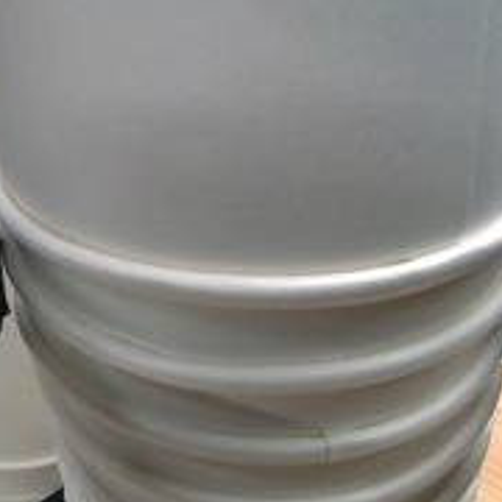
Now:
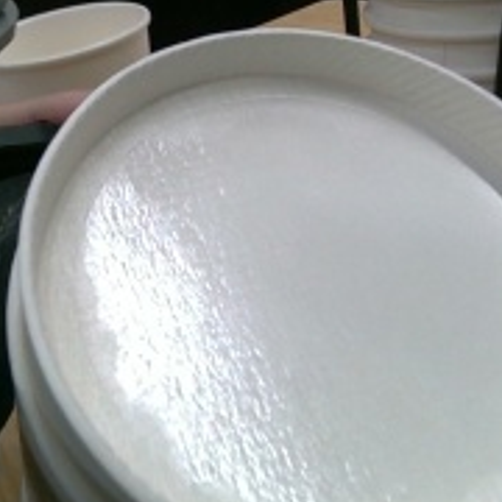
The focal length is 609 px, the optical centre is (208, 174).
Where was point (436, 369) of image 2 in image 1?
out of view
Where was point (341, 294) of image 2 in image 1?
out of view
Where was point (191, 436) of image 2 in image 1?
out of view
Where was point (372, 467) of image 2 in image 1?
out of view
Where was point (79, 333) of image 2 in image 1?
out of view
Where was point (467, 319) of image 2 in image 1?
out of view
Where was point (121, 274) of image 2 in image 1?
out of view
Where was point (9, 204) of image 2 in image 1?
on the gripper
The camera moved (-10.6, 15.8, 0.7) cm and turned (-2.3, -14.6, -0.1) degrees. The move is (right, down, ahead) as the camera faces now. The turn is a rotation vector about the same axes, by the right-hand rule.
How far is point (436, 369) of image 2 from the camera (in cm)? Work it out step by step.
Match in image 1: out of view, so can't triangulate
Depth ≈ 7.1 cm
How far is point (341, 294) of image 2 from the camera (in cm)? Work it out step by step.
Match in image 1: out of view, so can't triangulate
Depth ≈ 7.5 cm
